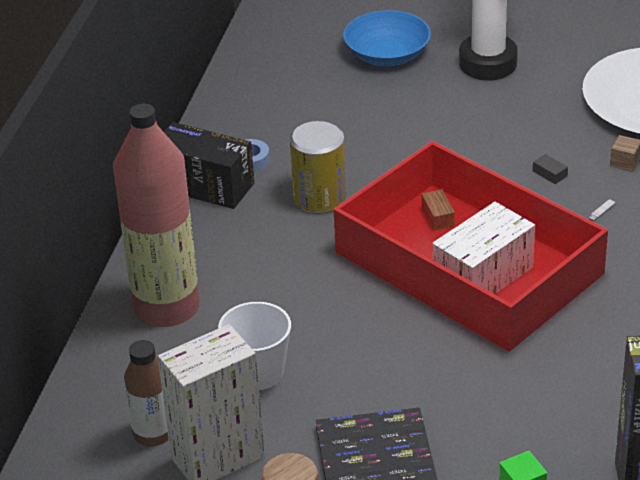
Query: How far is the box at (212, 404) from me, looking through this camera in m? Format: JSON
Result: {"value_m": 2.02}
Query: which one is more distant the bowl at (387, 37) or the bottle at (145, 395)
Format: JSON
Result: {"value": "bowl"}
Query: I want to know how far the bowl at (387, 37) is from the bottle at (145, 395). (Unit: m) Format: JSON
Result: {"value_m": 0.93}
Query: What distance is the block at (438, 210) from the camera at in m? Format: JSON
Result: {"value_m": 2.43}
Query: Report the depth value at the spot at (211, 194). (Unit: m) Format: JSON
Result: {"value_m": 2.49}
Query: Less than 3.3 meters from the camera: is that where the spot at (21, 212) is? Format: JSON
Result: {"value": true}
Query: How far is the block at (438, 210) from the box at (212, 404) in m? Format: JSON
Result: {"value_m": 0.54}
